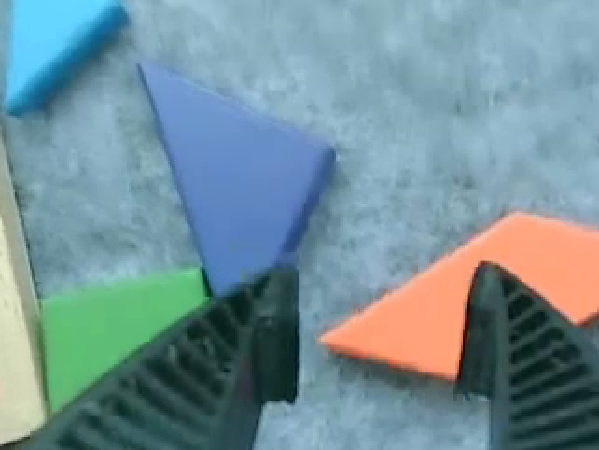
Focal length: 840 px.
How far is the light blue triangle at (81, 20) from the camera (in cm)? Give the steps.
True span ≈ 2.6 cm
Edge pixels: (12, 16), (125, 23)
Span in pixels = √((125 - 12)² + (23 - 16)²) = 113 px
Depth = focal length × true span / span in pixels = 840 × 2.6 / 113 = 19.3 cm
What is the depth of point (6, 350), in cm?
18.1
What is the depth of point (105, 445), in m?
0.089
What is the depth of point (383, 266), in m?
0.189
